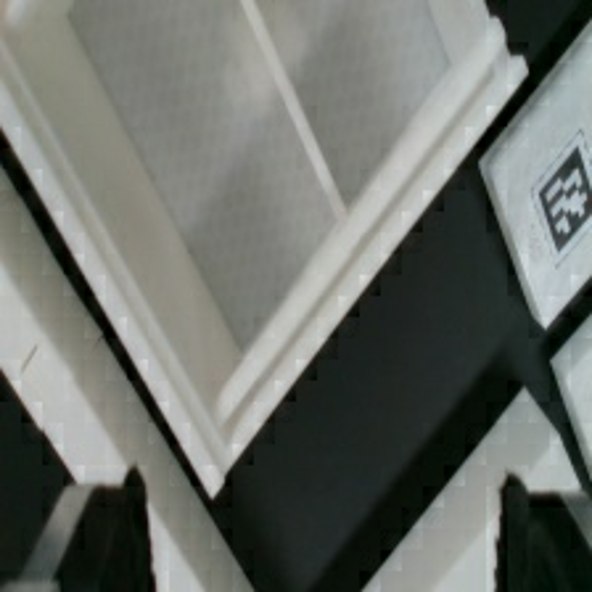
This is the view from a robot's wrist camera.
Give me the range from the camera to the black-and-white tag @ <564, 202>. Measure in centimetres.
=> 19.0 centimetres.
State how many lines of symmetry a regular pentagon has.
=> A regular pentagon has five lines of symmetry.
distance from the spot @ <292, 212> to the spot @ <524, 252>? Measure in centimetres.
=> 10.7 centimetres.
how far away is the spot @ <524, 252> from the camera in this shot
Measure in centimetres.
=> 19.2 centimetres.
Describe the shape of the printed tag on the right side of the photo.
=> The printed tag is square.
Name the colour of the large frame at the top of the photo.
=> White or off-white
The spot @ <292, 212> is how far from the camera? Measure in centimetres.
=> 19.7 centimetres.
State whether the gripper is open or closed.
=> Open
